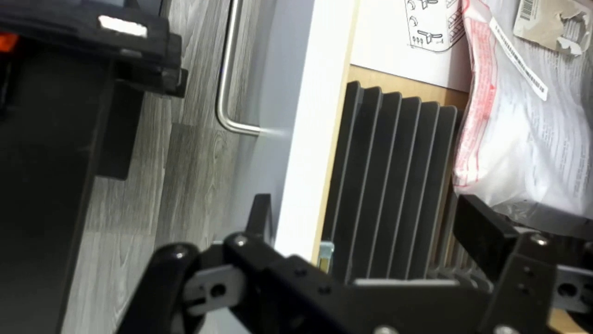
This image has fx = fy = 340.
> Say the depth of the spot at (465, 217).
Roughly 15.2 cm.
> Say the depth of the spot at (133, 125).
Roughly 82.0 cm.
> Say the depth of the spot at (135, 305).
Roughly 8.5 cm.
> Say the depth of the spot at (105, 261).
Roughly 83.9 cm.
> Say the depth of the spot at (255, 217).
Roughly 13.3 cm.
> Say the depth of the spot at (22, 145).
Roughly 26.2 cm.
